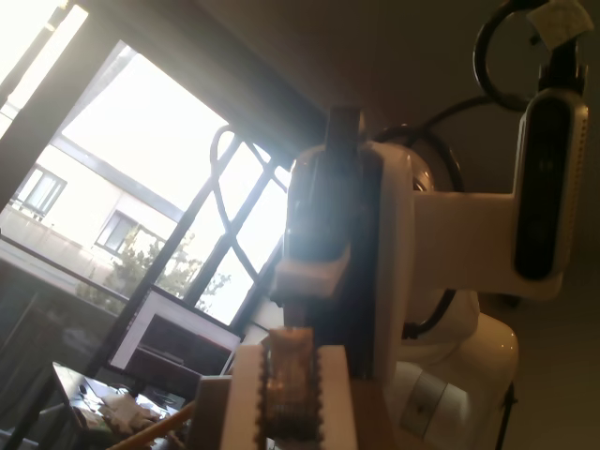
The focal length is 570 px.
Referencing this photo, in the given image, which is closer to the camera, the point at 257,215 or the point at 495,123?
the point at 495,123

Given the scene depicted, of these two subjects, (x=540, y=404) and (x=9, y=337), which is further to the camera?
(x=9, y=337)

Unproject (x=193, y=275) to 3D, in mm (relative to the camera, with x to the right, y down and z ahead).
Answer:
(-568, 243, 3023)

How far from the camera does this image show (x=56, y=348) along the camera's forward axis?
2.75m

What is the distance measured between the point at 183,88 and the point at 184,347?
1.43 metres

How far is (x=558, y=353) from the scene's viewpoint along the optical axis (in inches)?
100.47

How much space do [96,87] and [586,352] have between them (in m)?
2.48

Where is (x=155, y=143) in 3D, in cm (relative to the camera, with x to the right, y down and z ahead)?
(-73.7, -43.1, 289.7)

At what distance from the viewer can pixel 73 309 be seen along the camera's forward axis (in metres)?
2.81

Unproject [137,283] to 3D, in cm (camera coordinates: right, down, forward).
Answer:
(-84.0, 27.9, 294.3)

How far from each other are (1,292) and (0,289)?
1.4 centimetres

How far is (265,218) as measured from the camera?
3231 mm

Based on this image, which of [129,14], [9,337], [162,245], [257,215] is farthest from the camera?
[257,215]

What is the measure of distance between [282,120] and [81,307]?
1.34 metres

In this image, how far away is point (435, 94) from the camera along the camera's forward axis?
82.22 inches

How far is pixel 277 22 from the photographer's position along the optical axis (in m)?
2.05

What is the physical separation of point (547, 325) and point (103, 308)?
213.8 centimetres

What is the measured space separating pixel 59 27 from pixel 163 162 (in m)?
0.78

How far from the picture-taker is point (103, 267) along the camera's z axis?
2.90 meters

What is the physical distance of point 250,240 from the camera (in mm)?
3200

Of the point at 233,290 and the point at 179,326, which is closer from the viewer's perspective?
the point at 179,326

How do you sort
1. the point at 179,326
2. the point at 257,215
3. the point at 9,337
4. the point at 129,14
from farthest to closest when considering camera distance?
the point at 257,215, the point at 9,337, the point at 129,14, the point at 179,326

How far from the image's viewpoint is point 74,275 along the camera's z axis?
2834 mm
